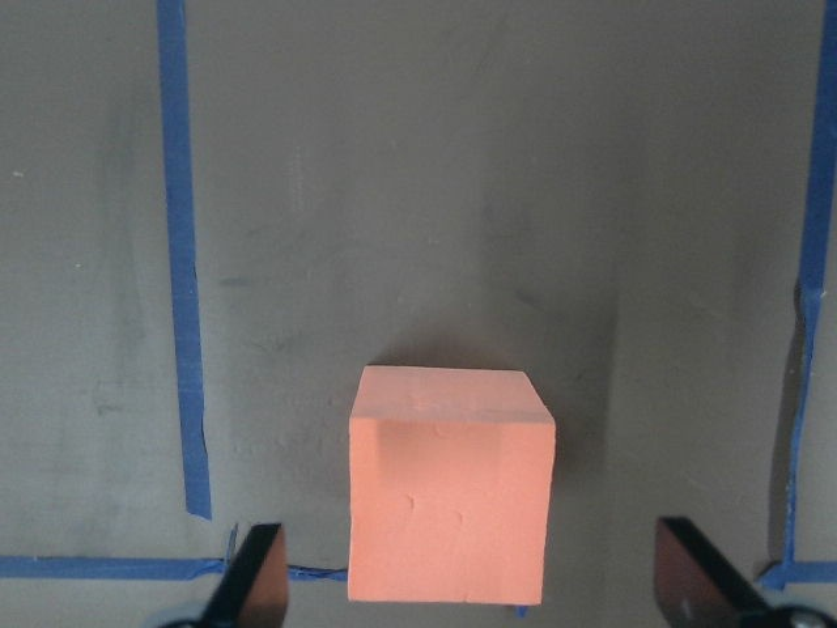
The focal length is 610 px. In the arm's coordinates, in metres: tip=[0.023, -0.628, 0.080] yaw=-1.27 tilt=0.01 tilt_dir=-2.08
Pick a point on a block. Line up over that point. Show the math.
Block: pixel (450, 504)
Going straight down, the gripper lands at: (461, 503)
Error right in the picture ≈ -0.003 m
Error up in the picture ≈ 0.000 m
Picture right, in the arm's axes = (cos(yaw), sin(yaw)) = (cos(-1.27), sin(-1.27)) = (0.296, -0.955)
Picture up, in the arm's axes = (-sin(yaw), cos(yaw)) = (0.955, 0.296)
Move = error right × picture right + error up × picture up = -0.003 × (0.296, -0.955) + 0.000 × (0.955, 0.296) = (-0.001, 0.003) m
Goal = tip + move = (0.023, -0.628) + (-0.001, 0.003) = (0.022, -0.625) m
Length of the move = √((-0.001)² + 0.003²) = 0.003 m
Lined up already (within 0.02 m)? 0.003 < 0.02, so yes
